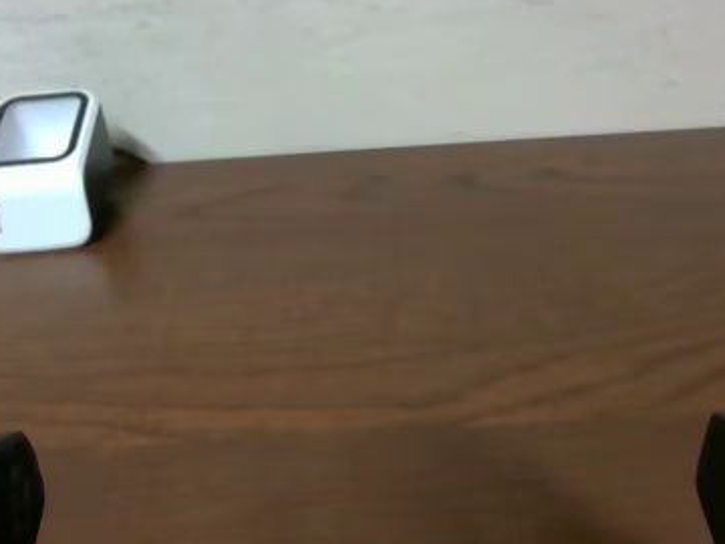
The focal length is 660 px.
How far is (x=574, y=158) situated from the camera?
0.560 metres

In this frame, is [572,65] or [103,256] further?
[572,65]

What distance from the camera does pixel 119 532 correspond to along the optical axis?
10.92 inches

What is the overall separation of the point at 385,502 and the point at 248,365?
0.117 metres

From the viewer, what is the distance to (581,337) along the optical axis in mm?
364

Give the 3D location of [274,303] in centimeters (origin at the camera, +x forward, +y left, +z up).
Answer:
(41.0, 5.5, -1.9)

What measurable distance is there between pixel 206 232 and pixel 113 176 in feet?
0.505

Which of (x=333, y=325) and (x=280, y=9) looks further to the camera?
(x=280, y=9)

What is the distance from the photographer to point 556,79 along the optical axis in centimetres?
57.2

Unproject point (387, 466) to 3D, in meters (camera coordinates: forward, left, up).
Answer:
(0.298, -0.011, -0.087)

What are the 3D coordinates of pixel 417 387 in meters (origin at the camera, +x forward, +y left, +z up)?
(0.340, -0.029, -0.059)

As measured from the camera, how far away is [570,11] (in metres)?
0.540

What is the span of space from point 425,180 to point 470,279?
0.147 meters

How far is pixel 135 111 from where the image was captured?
1.902ft

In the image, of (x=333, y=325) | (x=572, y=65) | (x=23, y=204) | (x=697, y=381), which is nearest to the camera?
(x=697, y=381)

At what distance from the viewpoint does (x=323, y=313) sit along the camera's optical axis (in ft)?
1.300

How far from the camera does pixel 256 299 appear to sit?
41.3 cm

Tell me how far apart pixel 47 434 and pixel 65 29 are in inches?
14.55

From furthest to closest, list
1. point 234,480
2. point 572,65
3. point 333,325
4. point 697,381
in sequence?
point 572,65, point 333,325, point 697,381, point 234,480

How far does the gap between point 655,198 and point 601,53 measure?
0.492 feet

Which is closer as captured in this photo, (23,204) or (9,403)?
(9,403)

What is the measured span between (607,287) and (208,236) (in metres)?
0.279

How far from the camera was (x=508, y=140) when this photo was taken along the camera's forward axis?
59.9 centimetres
